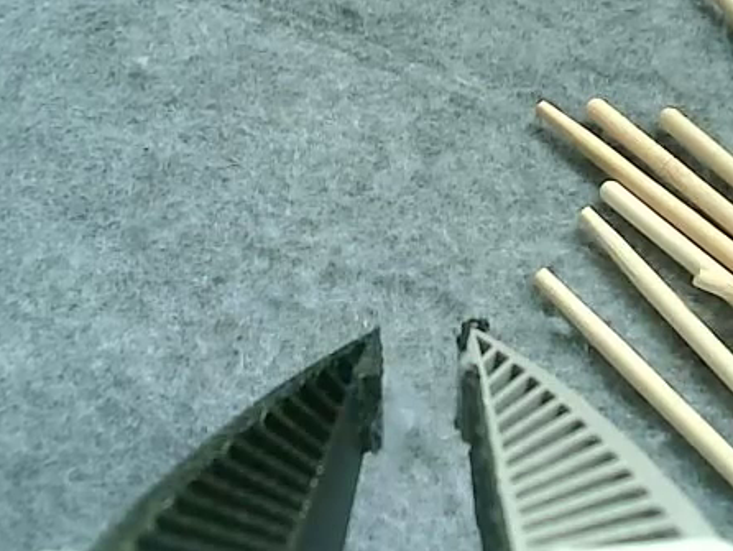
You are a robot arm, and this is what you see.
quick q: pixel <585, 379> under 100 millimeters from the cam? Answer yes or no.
no

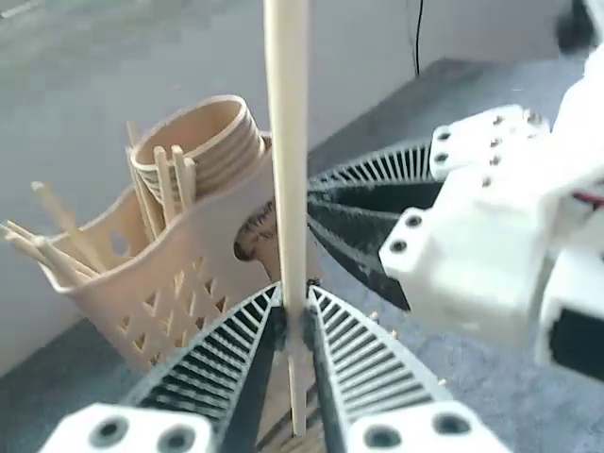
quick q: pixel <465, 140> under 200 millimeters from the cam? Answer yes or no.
yes

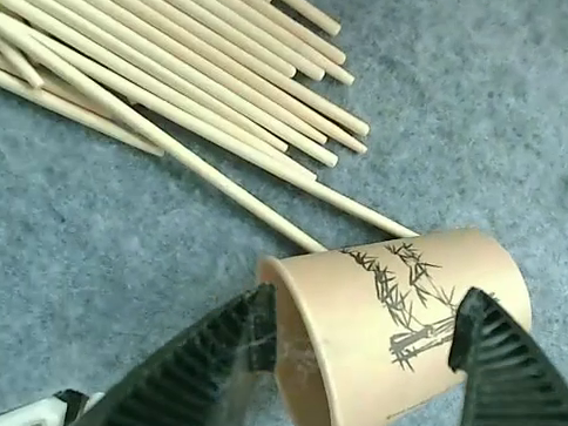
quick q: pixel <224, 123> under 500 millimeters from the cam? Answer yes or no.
yes

